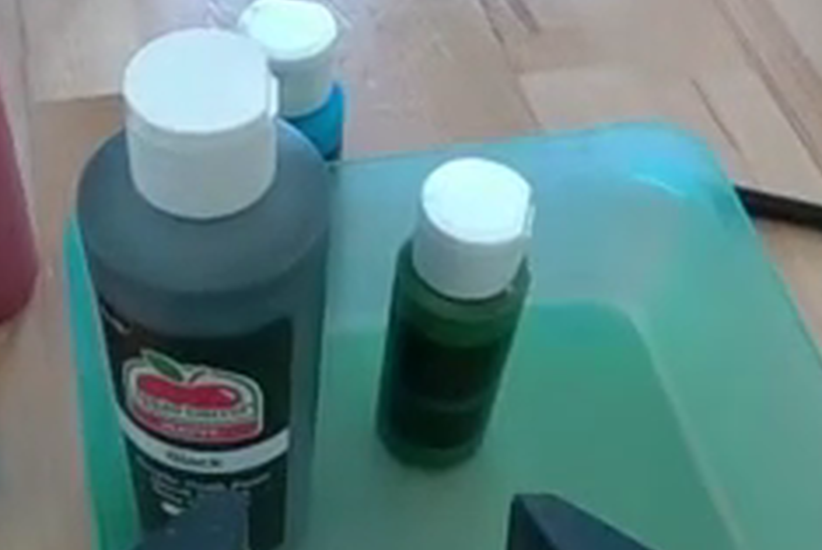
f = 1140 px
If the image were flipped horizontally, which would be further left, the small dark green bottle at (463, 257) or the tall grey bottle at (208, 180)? the small dark green bottle
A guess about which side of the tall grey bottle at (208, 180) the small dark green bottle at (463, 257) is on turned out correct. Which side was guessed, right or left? right
